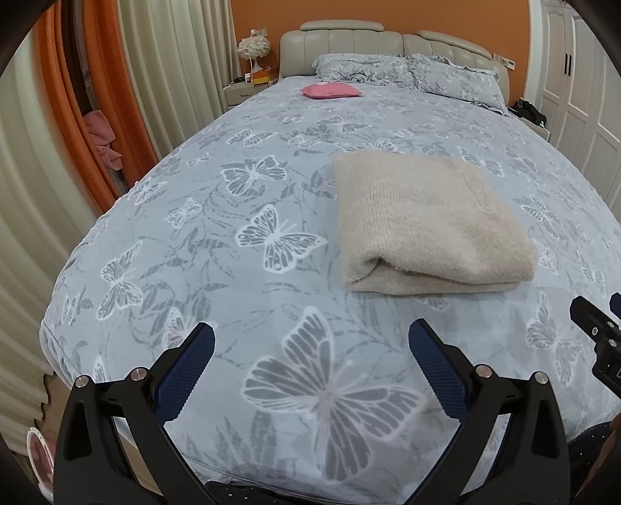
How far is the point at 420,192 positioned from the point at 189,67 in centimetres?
172.1

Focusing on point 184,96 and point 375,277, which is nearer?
point 375,277

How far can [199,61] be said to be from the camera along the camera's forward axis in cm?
115.0

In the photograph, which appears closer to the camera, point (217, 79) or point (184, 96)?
point (184, 96)

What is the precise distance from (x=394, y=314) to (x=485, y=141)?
704 millimetres

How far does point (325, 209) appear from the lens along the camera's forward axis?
0.331 meters

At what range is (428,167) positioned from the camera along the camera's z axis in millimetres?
294

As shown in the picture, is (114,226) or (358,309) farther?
(114,226)

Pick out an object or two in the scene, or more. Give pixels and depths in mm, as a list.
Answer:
- beige knitted garment (422, 220): 203 mm

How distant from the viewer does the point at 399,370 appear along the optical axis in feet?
0.603

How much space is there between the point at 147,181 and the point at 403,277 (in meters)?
0.565

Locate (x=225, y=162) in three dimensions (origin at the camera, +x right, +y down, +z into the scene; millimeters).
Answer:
(-177, -188, 459)

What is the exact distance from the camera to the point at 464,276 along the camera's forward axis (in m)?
0.190

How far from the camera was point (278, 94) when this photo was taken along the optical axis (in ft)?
3.064

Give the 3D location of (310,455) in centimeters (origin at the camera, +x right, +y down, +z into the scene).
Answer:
(0.1, 15.9, 13.8)

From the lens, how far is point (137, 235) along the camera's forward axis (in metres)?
0.327

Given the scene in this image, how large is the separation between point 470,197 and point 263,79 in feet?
5.900

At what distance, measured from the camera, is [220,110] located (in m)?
1.556
